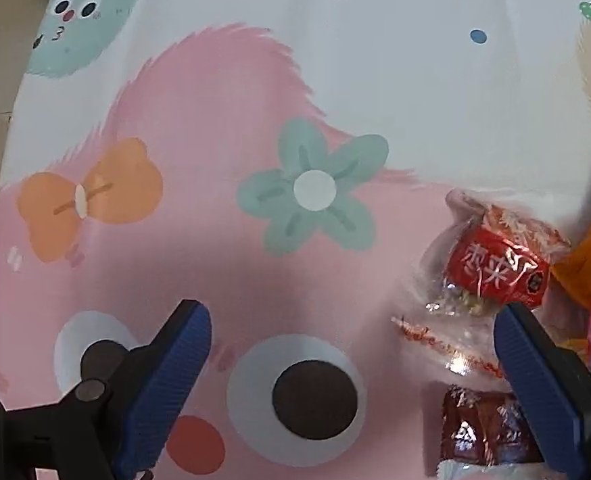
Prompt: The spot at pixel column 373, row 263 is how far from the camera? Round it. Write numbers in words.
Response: twenty centimetres

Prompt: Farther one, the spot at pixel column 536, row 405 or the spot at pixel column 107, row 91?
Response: the spot at pixel column 107, row 91

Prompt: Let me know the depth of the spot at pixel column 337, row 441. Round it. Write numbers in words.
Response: nineteen centimetres

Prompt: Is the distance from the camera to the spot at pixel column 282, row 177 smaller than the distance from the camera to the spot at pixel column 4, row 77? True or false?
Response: true

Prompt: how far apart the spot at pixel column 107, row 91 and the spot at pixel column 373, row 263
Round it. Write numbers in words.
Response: nineteen centimetres

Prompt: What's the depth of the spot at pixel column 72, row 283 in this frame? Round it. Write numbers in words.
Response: twenty-two centimetres

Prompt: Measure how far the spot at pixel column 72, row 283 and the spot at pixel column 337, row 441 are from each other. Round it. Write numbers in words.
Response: seventeen centimetres

